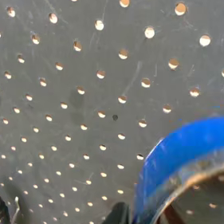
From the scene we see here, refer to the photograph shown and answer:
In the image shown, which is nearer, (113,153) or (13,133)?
(113,153)

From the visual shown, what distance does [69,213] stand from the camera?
0.832 ft

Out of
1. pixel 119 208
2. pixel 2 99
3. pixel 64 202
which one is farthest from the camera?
pixel 64 202

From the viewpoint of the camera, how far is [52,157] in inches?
8.58

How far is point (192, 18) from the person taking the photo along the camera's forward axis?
4.99 inches

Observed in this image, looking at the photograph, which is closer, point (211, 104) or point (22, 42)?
point (211, 104)

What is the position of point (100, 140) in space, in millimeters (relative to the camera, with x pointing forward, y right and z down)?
(189, -7, 21)

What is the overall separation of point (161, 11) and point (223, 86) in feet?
0.17

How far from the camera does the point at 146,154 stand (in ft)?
0.59

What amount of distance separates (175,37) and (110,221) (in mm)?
97

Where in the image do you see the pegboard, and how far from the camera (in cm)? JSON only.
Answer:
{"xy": [48, 75], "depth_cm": 17.8}

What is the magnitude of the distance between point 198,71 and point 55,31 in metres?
0.09

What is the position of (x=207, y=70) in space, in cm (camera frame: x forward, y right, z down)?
(13.6, 5.1, -2.2)

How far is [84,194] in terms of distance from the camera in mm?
228

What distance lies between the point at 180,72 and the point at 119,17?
44 millimetres

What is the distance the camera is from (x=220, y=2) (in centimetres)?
11.9

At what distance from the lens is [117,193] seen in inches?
8.33

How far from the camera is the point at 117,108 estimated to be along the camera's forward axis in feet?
0.56
